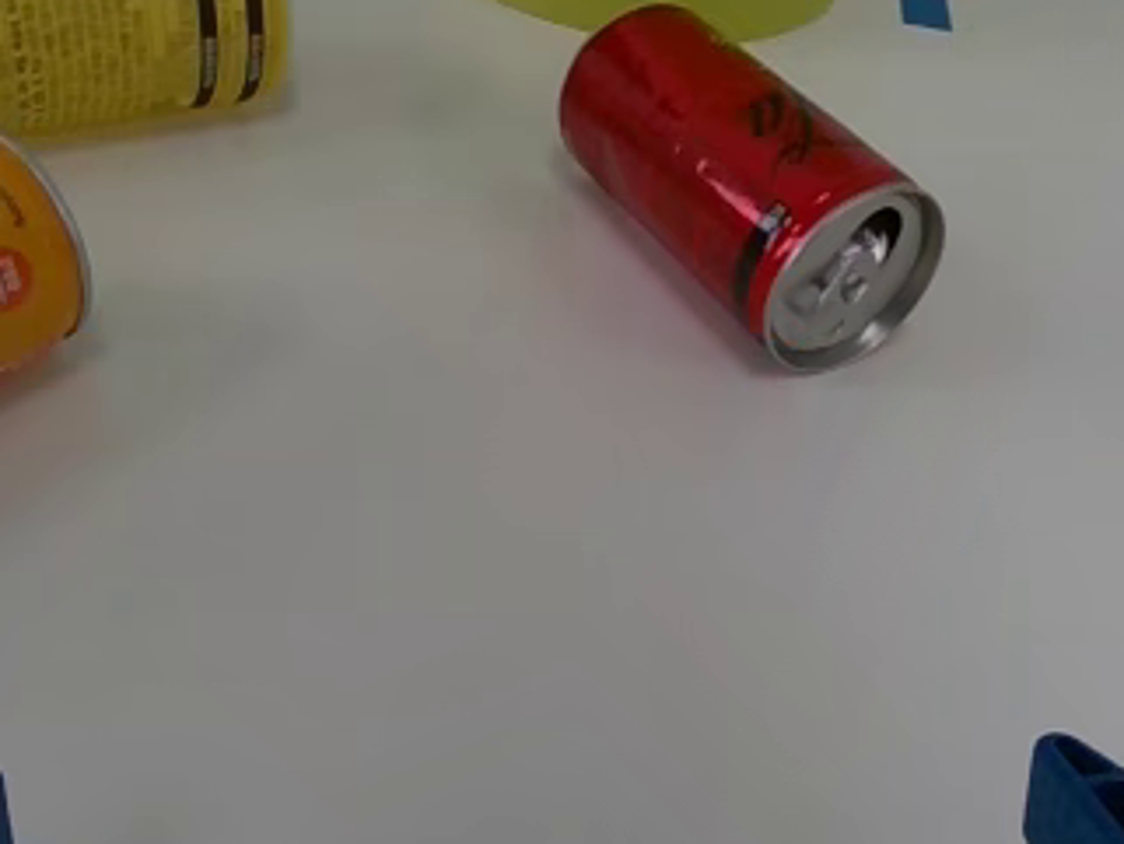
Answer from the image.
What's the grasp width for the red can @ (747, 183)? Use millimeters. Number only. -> 50
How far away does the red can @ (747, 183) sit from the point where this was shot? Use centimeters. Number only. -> 32.4
